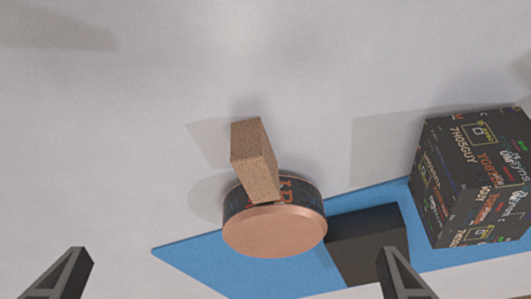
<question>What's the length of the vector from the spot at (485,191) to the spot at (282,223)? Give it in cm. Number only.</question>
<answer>13.4</answer>
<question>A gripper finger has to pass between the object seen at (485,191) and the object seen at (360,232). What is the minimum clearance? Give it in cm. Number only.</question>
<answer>2.5</answer>
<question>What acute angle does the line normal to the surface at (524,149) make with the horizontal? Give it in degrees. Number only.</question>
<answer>0</answer>
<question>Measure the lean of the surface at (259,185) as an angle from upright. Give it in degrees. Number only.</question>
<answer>90</answer>
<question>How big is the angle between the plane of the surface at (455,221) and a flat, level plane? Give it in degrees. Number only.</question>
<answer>0</answer>
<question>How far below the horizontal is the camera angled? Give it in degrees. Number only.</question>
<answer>41</answer>
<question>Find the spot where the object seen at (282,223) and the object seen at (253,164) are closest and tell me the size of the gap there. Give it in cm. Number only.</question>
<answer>0.6</answer>
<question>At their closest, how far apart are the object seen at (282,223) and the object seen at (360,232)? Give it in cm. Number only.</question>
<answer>1.3</answer>
